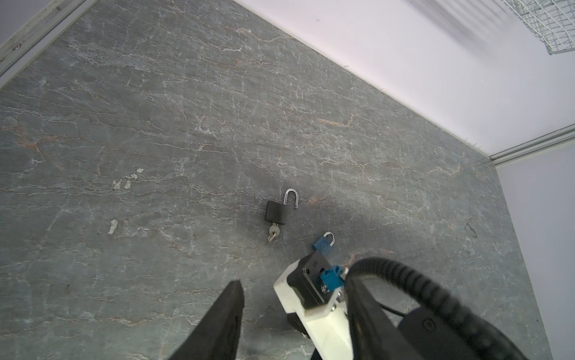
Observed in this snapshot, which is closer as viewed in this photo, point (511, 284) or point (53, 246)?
point (53, 246)

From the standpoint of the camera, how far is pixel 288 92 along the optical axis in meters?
0.42

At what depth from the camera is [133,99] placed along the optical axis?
289mm

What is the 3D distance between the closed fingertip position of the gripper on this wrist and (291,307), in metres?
0.10

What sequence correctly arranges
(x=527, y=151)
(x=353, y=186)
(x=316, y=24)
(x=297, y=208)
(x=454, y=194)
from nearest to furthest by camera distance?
(x=297, y=208) < (x=353, y=186) < (x=316, y=24) < (x=454, y=194) < (x=527, y=151)

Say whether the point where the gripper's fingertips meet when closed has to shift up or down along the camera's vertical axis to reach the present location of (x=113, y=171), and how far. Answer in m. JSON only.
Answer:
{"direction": "up", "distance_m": 0.058}

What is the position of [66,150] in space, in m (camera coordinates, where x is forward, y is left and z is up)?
(0.239, 0.266, 0.030)

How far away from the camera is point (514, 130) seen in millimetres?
649

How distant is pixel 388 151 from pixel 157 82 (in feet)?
1.58

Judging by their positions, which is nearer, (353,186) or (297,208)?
(297,208)

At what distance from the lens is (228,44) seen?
396 millimetres

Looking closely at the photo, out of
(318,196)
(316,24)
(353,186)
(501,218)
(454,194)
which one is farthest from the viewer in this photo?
(501,218)

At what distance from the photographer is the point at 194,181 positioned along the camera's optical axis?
285 millimetres

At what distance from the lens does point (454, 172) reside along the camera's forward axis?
0.58 m

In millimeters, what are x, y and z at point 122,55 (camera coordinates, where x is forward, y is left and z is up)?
(304, 254, 170)

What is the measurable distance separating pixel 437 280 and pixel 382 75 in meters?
0.49

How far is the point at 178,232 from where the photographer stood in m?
0.26

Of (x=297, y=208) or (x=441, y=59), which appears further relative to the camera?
(x=441, y=59)

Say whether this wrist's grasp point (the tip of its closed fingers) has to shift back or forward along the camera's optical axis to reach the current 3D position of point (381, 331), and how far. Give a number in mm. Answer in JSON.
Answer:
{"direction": "back", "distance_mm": 29}

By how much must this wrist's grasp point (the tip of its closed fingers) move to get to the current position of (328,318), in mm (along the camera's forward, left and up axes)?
(66, -30, -53)

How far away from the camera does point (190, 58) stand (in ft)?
1.15

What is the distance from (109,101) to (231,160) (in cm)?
17.5

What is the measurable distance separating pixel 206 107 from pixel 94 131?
0.14 metres

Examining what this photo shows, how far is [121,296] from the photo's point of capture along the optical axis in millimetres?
216

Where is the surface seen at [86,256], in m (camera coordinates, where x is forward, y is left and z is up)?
(0.216, 0.219, -0.078)

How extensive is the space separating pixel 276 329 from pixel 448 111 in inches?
28.48

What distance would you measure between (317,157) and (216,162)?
18.3 cm
